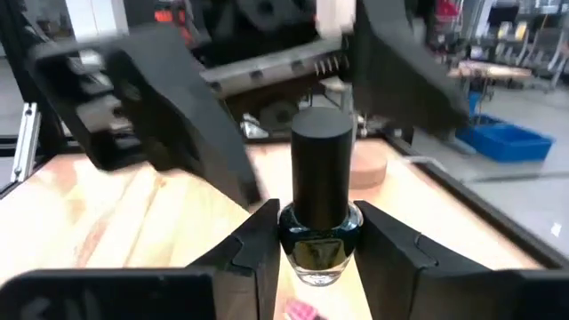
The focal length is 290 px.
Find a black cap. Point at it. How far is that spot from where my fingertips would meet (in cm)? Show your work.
Where the fingertips would meet: at (314, 210), depth ~ 10.9 cm
Black cap: at (321, 140), depth ~ 7.0 cm
Ahead = object depth - fingertip depth = 7.0 - 10.9 = -3.9 cm
Right of the fingertips ~ -0.2 cm
Down from the fingertips ~ -2.3 cm
Total distance = sqrt(ahead**2 + right**2 + down**2) = sqrt((-3.9)**2 + (-0.2)**2 + (-2.3)**2) = 4.5 cm
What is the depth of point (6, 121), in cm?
267.6
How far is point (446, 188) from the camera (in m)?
0.50
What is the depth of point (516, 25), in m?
4.39
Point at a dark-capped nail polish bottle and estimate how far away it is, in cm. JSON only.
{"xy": [321, 220], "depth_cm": 8.3}
